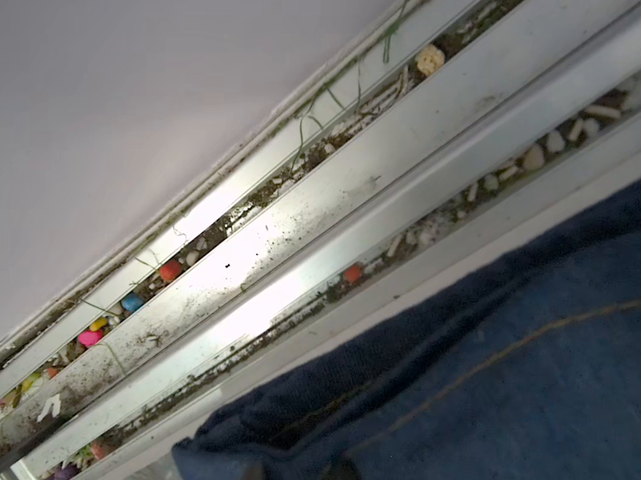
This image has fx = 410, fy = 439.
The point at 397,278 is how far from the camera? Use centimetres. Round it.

It's 13 cm away.

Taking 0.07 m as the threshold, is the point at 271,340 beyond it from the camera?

Yes

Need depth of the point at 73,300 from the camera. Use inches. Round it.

Depth: 7 in.

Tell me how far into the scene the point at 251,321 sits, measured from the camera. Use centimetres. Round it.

The camera is 14 cm from the point at 251,321.

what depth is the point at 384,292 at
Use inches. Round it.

Depth: 5 in.

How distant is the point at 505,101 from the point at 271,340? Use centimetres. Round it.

About 11 cm.

